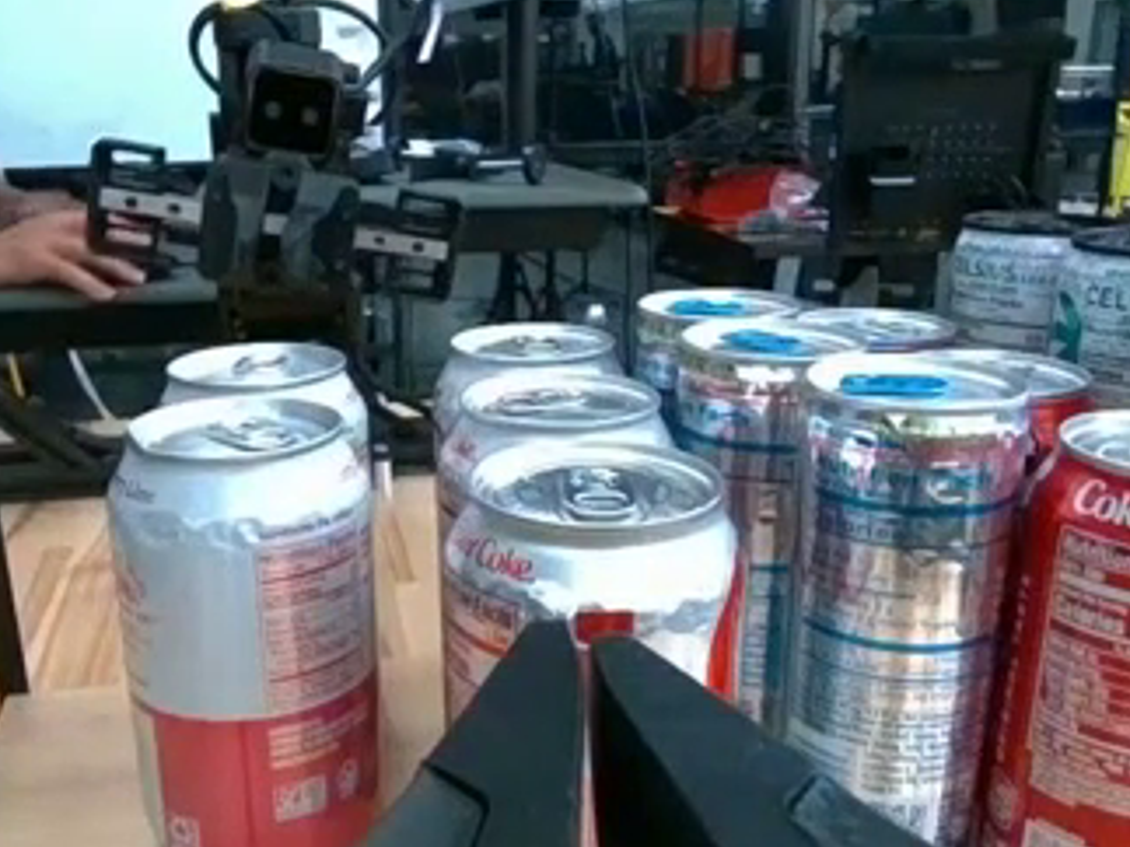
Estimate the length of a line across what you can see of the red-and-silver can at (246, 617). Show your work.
Actual size ≈ 6.2 cm
Endpoints: (122, 620), (377, 615)
Apparent size = sqrt((377 - 122)^2 + (620 - 615)^2) = 255 px
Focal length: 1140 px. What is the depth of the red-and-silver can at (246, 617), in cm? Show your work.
Distance = focal length * actual size / apparent size = 1140 * 6.2 / 255 = 27.7 cm
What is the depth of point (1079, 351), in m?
0.337
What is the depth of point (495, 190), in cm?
120.0
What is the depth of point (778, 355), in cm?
30.3
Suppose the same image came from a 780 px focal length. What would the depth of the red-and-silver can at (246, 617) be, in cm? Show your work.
Distance = focal length * actual size / apparent size = 780 * 6.2 / 255 = 19.0 cm
